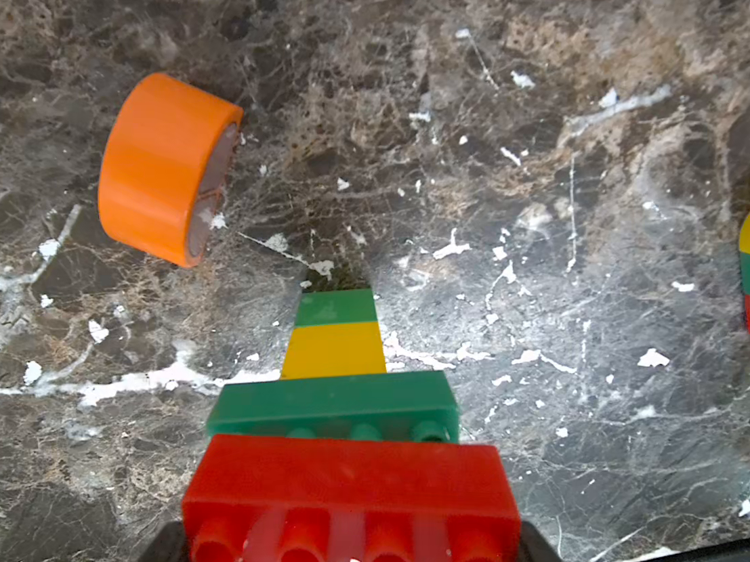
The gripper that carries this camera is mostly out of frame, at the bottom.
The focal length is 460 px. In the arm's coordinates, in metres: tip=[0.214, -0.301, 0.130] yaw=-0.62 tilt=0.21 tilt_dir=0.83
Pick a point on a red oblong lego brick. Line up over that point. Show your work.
Red oblong lego brick: at (349, 496)
Where the gripper would land: (344, 549)
Error right in the image ≈ 0.001 m
Error up in the image ≈ 0.016 m
Image right, in the arm's axes = (cos(yaw), sin(yaw)) = (cos(-0.62), sin(-0.62)) = (0.814, -0.581)
Image up, in the arm's axes = (-sin(yaw), cos(yaw)) = (0.581, 0.814)
Move = error right × image right + error up × image up = 0.001 × (0.814, -0.581) + 0.016 × (0.581, 0.814) = (0.010, 0.012) m
Goal = tip + move = (0.214, -0.301) + (0.010, 0.012) = (0.224, -0.289) m
Distance to move = √(0.010² + 0.012²) = 0.016 m
Lined up before the move (within 0.02 m)? 0.016 < 0.02, so yes
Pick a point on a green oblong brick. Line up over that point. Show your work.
Green oblong brick: at (334, 402)
Where the gripper would land: (344, 549)
Error right in the image ≈ -0.003 m
Error up in the image ≈ 0.019 m
Image right, in the arm's axes = (cos(yaw), sin(yaw)) = (cos(-0.62), sin(-0.62)) = (0.814, -0.581)
Image up, in the arm's axes = (-sin(yaw), cos(yaw)) = (0.581, 0.814)
Move = error right × image right + error up × image up = -0.003 × (0.814, -0.581) + 0.019 × (0.581, 0.814) = (0.009, 0.017) m
Goal = tip + move = (0.214, -0.301) + (0.009, 0.017) = (0.223, -0.284) m
Distance to move = √(0.009² + 0.017²) = 0.019 m
Lined up before the move (within 0.02 m)? 0.019 < 0.02, so yes
